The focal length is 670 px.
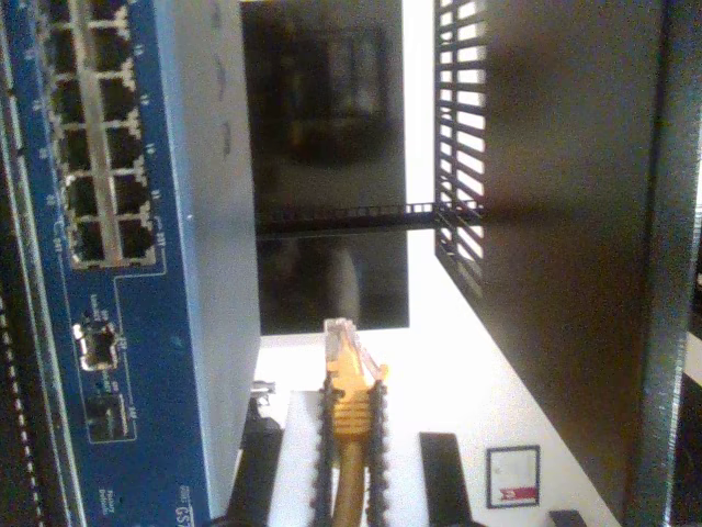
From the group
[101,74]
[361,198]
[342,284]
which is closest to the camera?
[101,74]

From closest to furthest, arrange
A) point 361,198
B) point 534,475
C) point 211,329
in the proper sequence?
point 211,329 < point 361,198 < point 534,475

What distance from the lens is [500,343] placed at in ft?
1.342

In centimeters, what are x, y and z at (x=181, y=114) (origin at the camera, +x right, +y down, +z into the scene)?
(-5.7, -4.7, 21.4)

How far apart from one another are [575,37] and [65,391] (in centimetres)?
23.2

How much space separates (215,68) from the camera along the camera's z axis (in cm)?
29.0

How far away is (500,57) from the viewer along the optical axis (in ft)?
1.253

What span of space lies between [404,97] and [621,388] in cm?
151.8

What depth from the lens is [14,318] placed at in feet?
0.668

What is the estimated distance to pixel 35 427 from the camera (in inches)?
8.48

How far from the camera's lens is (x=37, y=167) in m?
0.201

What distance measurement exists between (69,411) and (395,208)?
0.733 metres

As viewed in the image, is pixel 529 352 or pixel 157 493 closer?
pixel 157 493

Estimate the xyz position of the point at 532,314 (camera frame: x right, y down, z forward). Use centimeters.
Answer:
(8.9, 2.7, 34.3)

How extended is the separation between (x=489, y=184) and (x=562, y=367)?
0.151m

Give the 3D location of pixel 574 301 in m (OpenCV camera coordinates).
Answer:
(0.092, 0.017, 0.286)

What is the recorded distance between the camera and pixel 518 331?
1.221ft

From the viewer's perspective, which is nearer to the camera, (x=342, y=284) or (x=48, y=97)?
(x=48, y=97)

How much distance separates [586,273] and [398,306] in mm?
2561

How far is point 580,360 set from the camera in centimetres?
28.2

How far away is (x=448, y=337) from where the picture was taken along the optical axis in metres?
3.080

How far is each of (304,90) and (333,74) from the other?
0.085m

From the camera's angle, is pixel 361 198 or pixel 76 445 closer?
pixel 76 445
